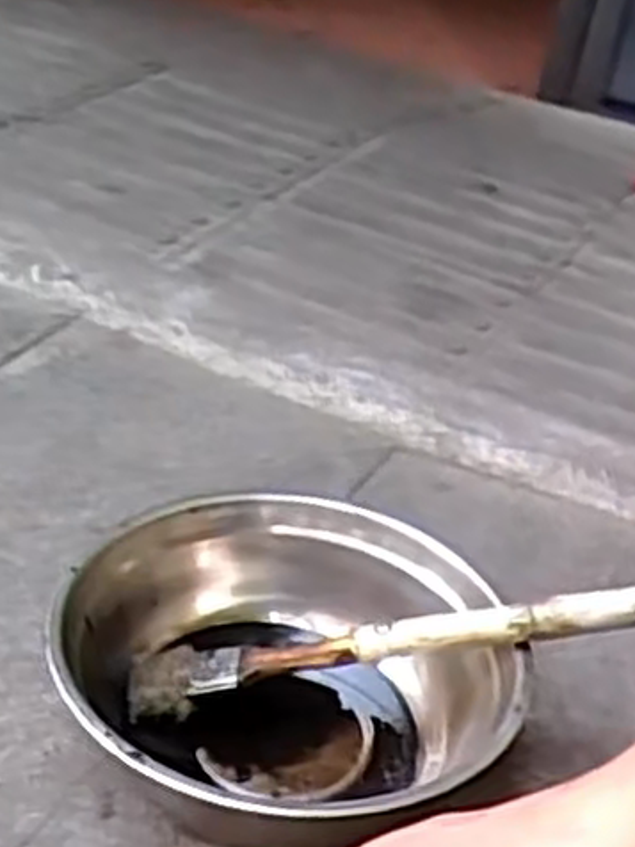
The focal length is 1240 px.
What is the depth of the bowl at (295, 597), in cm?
68.0
